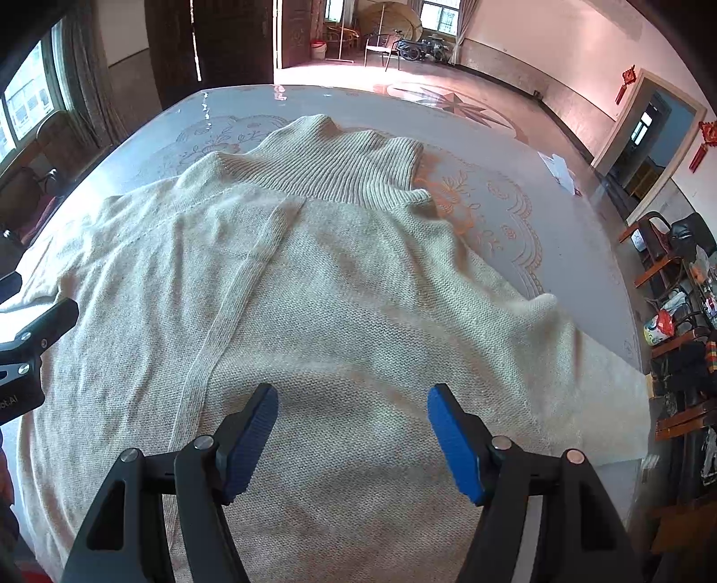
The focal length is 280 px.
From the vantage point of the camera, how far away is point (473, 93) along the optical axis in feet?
10.245

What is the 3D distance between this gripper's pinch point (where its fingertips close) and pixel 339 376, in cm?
4.9

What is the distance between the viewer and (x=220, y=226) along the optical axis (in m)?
0.229

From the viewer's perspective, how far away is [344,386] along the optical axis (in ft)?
0.571

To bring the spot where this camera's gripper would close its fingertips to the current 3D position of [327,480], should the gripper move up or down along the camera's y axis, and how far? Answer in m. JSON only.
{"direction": "down", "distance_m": 0.065}

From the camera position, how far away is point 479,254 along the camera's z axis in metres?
0.240

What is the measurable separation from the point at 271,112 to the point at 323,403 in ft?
1.487

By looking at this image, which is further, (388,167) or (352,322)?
(388,167)

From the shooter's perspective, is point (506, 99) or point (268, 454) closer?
point (268, 454)

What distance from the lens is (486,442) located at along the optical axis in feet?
0.242

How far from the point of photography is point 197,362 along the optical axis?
17.0cm

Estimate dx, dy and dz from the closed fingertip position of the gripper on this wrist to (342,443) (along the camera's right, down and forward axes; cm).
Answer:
(-0.8, 4.4, 2.8)

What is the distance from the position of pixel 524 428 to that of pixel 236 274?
0.253m

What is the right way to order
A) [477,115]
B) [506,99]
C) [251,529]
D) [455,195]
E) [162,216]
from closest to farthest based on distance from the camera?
[251,529], [162,216], [455,195], [477,115], [506,99]

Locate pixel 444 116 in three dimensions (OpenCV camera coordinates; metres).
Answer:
(0.179, -0.384, 0.415)

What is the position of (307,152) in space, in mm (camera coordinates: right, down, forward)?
(-55, -198, 296)

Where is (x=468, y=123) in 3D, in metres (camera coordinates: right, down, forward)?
(0.227, -0.373, 0.414)

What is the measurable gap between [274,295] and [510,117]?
465.7 cm

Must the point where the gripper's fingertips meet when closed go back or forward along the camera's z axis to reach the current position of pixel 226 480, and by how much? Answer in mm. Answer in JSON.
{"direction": "back", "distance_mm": 69}

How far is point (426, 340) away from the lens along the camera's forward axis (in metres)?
0.194

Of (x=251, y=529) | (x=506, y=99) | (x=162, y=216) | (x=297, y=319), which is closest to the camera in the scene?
(x=251, y=529)

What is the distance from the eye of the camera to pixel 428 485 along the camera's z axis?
0.146 m

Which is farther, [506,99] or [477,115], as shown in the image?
[506,99]

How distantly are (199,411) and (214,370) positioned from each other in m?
0.031

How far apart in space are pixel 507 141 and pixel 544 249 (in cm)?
31.4

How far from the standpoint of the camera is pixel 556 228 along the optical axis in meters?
0.286

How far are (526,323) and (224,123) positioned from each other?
502 mm
